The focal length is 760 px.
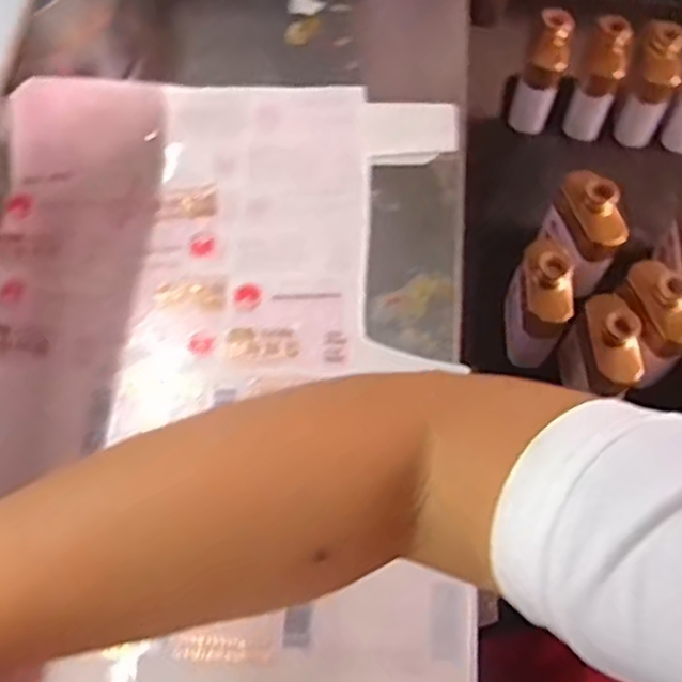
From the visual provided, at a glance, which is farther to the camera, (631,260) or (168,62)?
(631,260)

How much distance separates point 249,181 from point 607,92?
29.08 inches

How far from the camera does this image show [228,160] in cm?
51.0

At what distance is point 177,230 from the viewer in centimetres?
49.4

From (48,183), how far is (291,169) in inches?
6.49

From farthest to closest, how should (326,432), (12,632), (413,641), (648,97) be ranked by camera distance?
(648,97) > (413,641) > (326,432) > (12,632)

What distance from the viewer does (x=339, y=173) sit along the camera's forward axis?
1.643 feet

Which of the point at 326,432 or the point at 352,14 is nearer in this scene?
the point at 326,432

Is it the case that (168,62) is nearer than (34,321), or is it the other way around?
(34,321)

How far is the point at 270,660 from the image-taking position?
0.379m

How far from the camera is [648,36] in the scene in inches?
39.78

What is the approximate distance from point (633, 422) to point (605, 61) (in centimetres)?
95.6

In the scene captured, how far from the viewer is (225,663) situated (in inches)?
14.87

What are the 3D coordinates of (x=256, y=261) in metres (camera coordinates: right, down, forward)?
(-0.053, -0.049, 0.478)

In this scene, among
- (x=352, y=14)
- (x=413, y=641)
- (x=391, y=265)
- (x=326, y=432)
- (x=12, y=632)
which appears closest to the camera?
(x=12, y=632)

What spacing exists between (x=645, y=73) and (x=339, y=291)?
2.540ft

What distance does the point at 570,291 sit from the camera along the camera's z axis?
878mm

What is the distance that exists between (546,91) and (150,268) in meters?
0.767

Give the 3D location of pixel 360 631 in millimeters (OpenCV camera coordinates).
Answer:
(10, 148, 381)

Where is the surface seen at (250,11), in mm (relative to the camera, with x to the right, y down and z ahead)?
(-67, -244, 578)

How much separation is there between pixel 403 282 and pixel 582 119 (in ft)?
2.504

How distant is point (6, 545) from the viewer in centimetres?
20.3

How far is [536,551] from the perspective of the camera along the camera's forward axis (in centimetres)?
20.4
